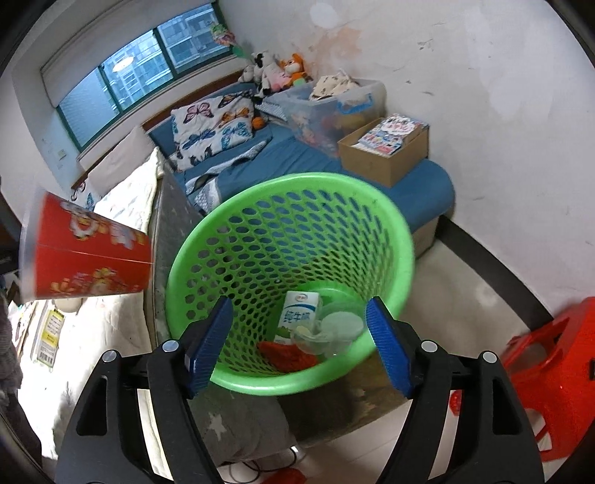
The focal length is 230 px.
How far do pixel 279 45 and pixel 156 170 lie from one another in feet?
4.211

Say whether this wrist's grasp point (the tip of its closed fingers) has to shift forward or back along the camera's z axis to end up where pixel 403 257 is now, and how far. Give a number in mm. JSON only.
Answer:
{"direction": "forward", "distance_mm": 51}

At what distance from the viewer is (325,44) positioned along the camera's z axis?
2.543 feet

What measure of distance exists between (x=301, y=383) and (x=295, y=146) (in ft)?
3.286

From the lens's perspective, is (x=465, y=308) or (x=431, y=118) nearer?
(x=431, y=118)

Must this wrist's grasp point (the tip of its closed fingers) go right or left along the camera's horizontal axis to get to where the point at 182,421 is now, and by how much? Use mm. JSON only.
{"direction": "left", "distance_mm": 31}

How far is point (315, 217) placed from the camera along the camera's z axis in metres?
0.340

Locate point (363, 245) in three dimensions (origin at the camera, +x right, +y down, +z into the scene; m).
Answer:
(0.088, 0.007, 0.305)

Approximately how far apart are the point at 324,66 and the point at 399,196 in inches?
31.74

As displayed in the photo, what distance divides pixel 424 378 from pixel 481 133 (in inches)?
27.81

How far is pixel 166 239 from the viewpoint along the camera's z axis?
1.012 ft

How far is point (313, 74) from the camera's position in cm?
101.9

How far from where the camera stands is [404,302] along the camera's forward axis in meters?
0.158

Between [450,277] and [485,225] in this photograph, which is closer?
[485,225]

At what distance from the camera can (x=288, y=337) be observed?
14.35 inches

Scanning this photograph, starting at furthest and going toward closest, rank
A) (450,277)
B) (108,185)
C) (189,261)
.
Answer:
(108,185), (450,277), (189,261)

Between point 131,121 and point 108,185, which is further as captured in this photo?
point 131,121

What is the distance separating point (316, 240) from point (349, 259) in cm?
6.2

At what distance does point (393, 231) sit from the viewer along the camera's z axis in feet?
0.680

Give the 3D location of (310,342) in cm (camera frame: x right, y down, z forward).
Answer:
(1.9, 17.0, 35.5)

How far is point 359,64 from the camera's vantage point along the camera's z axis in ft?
2.325

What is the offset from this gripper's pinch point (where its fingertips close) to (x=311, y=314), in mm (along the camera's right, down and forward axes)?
(20, 91, 252)

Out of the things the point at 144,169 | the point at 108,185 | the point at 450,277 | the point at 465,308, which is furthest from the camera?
the point at 108,185

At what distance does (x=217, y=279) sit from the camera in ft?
1.029

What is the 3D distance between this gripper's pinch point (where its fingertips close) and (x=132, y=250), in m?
0.130

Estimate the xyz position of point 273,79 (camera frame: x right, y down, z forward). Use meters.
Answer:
(-0.160, -1.004, 1.173)

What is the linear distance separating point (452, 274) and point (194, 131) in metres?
1.653
